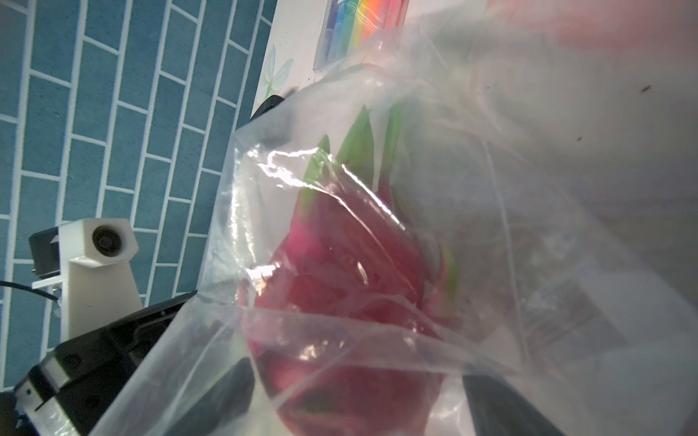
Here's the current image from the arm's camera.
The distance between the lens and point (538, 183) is 118 mm.
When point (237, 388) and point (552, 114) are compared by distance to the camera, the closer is point (237, 388).
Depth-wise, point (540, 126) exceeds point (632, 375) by 30 mm.
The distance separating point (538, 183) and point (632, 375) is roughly 77 mm.
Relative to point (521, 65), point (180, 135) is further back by 308 mm.
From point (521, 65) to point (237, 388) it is 190 mm.
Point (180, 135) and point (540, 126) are 521 mm apart.
